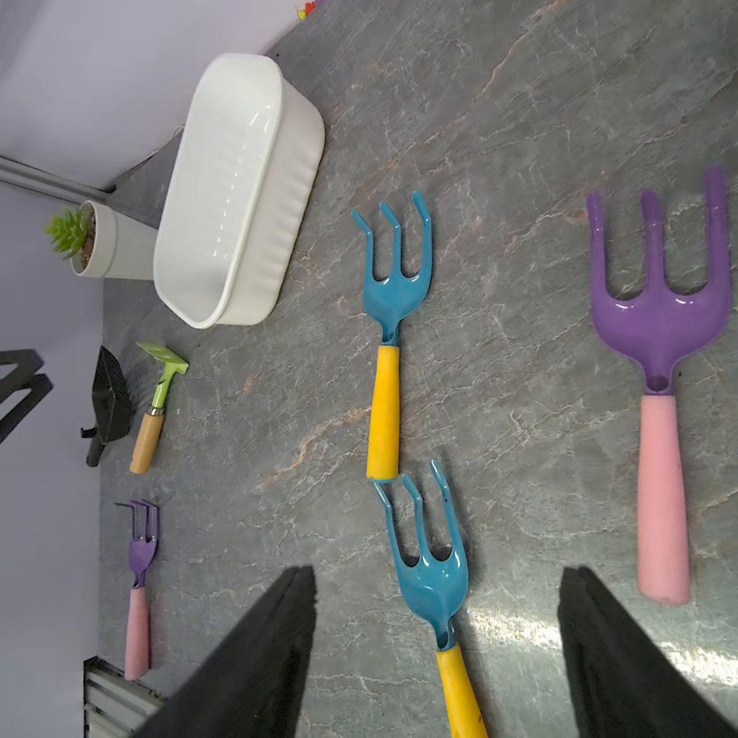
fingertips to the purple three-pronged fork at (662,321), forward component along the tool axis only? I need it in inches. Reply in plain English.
Close to 6.2 in.
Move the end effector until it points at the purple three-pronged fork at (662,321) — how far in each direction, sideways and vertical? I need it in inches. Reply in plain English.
5.1 in to the right and 0.0 in up in the gripper's own frame.
